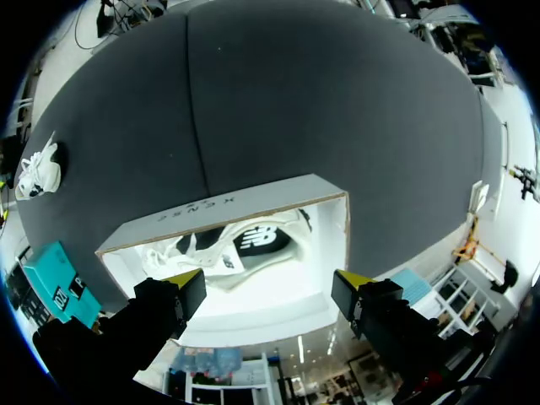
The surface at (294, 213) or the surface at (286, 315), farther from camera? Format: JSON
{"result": "surface at (286, 315)"}
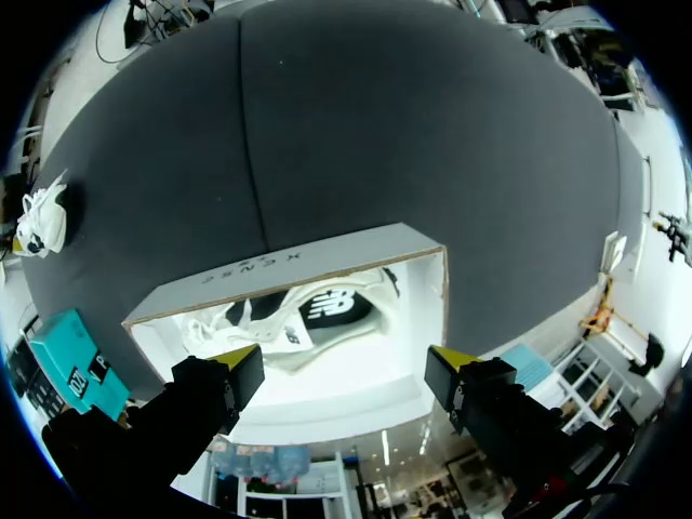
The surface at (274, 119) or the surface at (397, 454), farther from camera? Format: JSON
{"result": "surface at (397, 454)"}
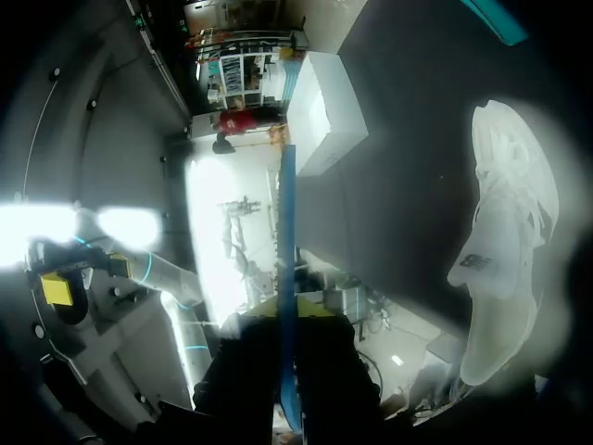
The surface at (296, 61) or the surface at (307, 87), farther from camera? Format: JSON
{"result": "surface at (296, 61)"}
